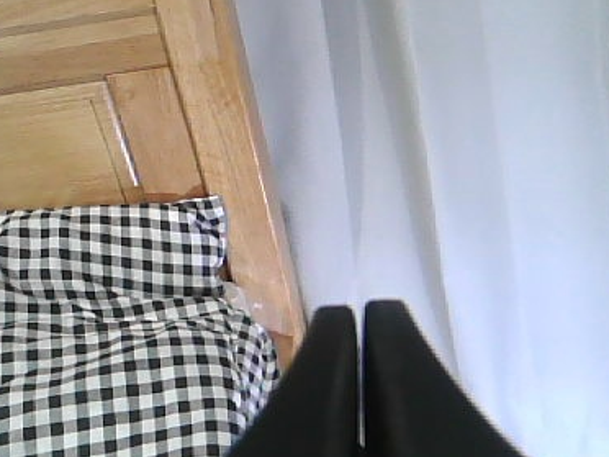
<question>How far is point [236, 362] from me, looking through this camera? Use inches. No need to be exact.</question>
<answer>31 in</answer>
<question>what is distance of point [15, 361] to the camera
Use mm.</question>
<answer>749 mm</answer>
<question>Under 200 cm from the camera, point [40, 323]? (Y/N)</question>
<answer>Y</answer>
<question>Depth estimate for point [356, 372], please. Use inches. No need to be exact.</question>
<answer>4 in</answer>
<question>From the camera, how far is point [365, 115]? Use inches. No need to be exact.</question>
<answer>36 in</answer>
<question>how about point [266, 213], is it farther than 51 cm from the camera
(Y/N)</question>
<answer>Y</answer>
